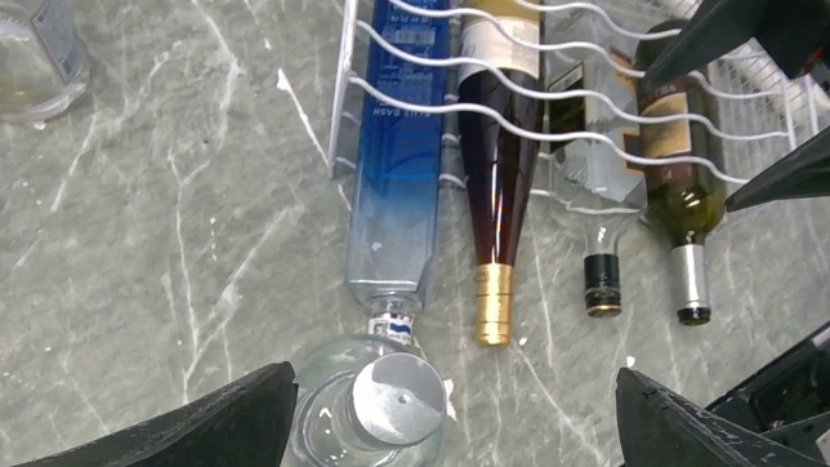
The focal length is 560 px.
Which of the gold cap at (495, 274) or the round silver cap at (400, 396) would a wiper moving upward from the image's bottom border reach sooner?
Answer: the round silver cap
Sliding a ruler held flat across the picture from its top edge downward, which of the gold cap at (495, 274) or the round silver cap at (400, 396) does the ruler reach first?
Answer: the gold cap
